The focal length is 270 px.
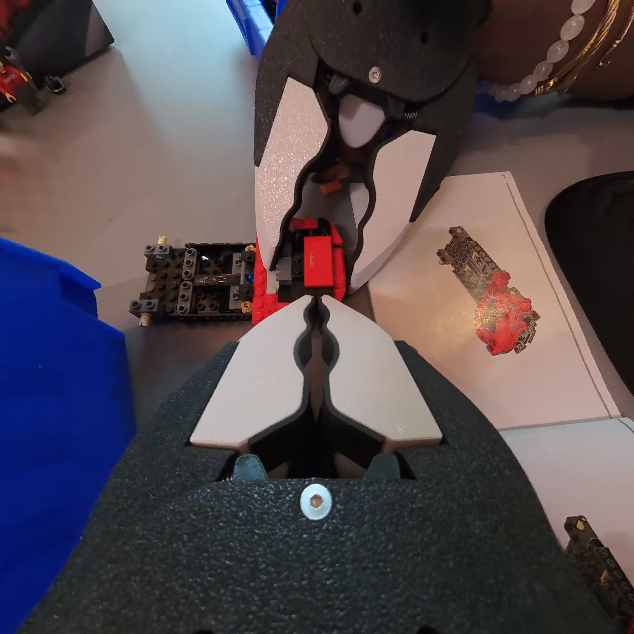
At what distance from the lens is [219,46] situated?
26.6cm

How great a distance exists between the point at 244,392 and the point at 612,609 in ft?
0.616

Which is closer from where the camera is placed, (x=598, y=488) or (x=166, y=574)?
(x=166, y=574)

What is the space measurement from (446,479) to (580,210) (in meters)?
0.221

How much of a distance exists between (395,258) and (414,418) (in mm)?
137

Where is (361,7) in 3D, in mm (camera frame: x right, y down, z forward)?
(18, -129, 111)

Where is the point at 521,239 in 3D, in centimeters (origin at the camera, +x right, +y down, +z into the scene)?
(14.5, -5.5, 18.9)

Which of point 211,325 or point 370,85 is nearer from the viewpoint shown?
point 370,85

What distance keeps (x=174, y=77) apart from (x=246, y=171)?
140mm

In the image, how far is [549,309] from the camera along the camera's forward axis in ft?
0.561

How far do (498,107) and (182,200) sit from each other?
0.917 feet

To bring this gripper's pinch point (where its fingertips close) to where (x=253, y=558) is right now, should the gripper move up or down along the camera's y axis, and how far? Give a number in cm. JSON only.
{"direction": "down", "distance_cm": 4.8}

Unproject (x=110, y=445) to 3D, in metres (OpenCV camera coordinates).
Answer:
(-0.089, 0.056, 0.115)

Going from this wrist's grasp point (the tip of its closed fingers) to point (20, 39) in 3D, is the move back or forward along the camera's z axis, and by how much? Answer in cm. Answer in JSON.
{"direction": "forward", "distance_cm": 7.5}

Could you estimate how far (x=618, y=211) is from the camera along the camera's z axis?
6.89 inches

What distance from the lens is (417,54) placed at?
114mm

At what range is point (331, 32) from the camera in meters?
0.113

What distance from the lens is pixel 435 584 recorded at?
40 millimetres

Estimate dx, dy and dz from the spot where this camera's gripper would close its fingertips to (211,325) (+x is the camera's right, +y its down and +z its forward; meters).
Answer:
(-0.068, 0.015, 0.028)

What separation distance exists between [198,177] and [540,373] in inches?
10.81

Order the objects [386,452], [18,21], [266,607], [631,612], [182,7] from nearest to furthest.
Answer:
[266,607] < [386,452] < [631,612] < [18,21] < [182,7]

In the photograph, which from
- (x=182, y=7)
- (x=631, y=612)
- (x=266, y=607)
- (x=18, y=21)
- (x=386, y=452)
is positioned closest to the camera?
(x=266, y=607)

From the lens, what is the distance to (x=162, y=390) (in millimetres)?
159

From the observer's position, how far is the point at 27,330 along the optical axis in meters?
0.090

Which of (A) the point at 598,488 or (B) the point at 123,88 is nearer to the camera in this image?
(A) the point at 598,488

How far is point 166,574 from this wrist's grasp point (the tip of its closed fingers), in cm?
11.6

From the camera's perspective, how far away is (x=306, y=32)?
0.115 m
